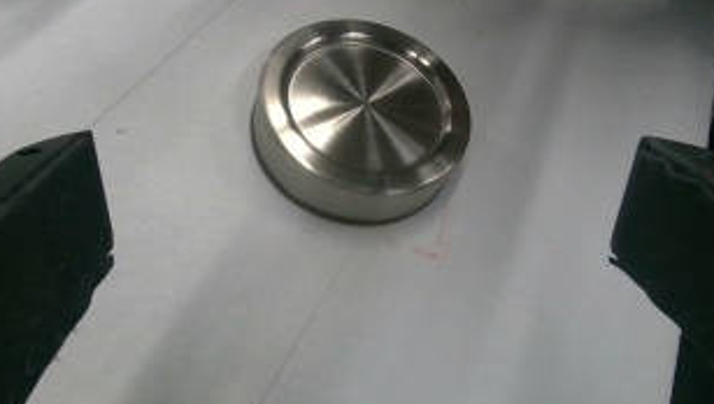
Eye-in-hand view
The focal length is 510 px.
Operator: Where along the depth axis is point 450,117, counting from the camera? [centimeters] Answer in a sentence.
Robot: Point 450,117 sits 17.2 centimeters from the camera.
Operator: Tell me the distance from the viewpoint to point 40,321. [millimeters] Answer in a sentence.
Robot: Point 40,321 appears at a camera distance of 64 millimeters.
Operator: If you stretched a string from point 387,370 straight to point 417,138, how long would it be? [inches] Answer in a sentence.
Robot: The actual distance between point 387,370 and point 417,138 is close to 2.9 inches.
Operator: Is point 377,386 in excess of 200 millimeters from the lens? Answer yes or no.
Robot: No
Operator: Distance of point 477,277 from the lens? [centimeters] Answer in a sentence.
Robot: In camera coordinates, point 477,277 has a depth of 16.7 centimeters.
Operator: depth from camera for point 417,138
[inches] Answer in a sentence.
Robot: The range from the camera to point 417,138 is 6.5 inches.
